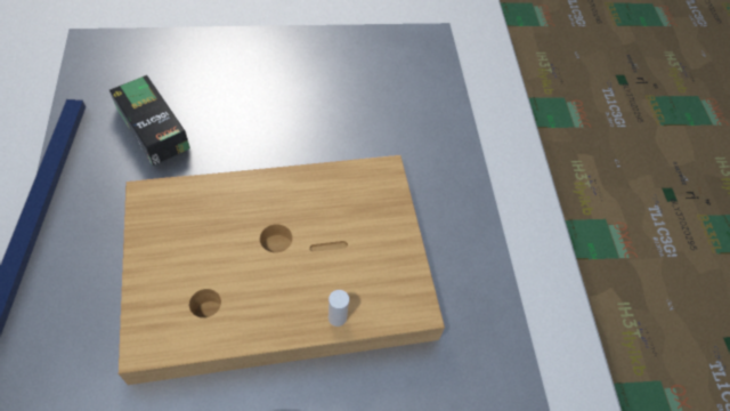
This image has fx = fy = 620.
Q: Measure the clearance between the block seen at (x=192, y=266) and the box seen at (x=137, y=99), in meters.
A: 0.026 meters
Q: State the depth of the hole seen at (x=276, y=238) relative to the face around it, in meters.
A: 0.014 meters
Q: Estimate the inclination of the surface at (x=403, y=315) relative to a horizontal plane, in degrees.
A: 0 deg
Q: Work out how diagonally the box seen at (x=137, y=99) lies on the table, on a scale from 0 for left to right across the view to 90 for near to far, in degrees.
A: 55 deg
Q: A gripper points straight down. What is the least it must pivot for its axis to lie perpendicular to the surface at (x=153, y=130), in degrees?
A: 0 deg
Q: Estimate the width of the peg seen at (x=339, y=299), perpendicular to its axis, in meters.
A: 0.011 meters
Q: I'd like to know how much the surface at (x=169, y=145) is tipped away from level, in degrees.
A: 89 deg
